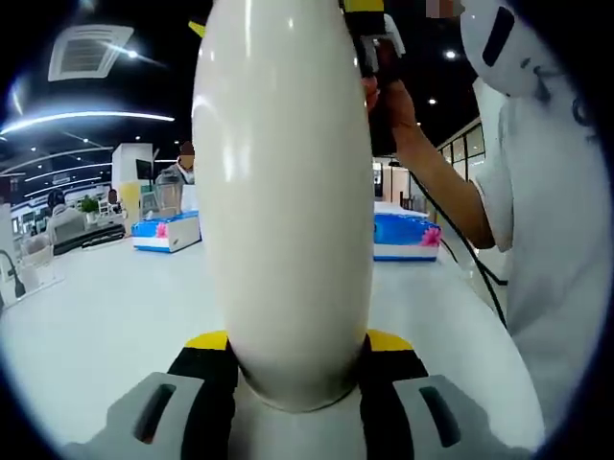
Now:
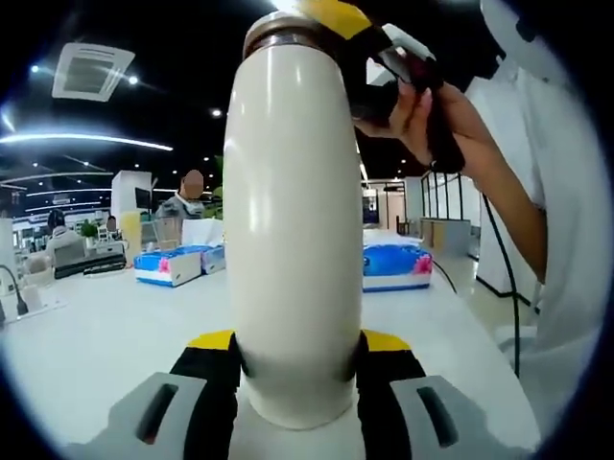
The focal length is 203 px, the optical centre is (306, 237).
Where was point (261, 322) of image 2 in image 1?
[252, 279]
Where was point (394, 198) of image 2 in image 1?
[399, 174]
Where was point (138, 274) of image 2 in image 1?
[136, 242]
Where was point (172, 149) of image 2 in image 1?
[173, 119]
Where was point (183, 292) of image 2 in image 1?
[182, 258]
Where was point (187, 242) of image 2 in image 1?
[186, 208]
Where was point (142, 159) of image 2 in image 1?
[143, 131]
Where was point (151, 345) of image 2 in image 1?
[142, 314]
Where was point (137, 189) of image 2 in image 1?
[138, 160]
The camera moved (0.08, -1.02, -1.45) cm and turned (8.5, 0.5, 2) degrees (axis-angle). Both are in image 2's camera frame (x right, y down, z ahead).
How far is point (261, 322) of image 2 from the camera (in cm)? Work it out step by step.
In image 1: (252, 279)
Lens distortion: too large to triangulate
Estimated depth ≈ 7.0 cm
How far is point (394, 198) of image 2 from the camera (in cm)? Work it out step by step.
In image 1: (399, 174)
Lens distortion: too large to triangulate
Estimated depth ≈ 488.6 cm
